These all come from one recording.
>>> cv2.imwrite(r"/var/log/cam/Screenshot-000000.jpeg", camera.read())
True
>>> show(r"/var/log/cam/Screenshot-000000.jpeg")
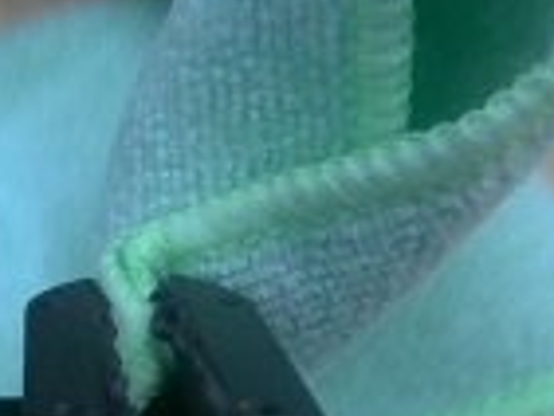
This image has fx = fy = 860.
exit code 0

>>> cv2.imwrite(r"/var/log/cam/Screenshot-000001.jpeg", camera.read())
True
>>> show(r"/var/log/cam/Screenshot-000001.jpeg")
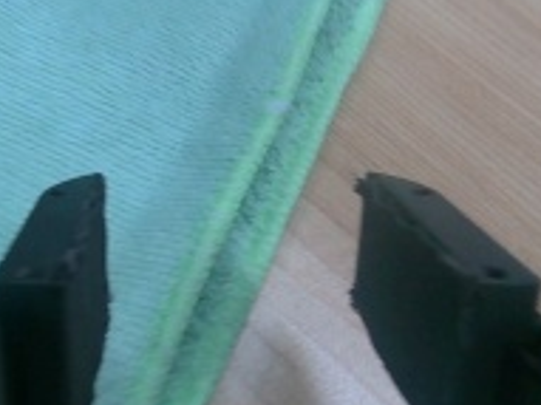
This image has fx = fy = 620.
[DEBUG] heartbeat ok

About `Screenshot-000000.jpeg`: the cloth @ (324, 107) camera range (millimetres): 98
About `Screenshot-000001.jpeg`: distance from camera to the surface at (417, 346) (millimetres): 86
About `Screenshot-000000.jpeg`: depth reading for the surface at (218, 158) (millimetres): 100
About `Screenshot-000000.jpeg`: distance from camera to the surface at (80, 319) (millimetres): 89
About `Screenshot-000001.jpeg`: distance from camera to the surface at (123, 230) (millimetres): 149
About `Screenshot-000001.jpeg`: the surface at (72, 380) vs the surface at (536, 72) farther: surface at (536, 72)
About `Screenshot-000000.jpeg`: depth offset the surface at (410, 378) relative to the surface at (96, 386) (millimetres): 54
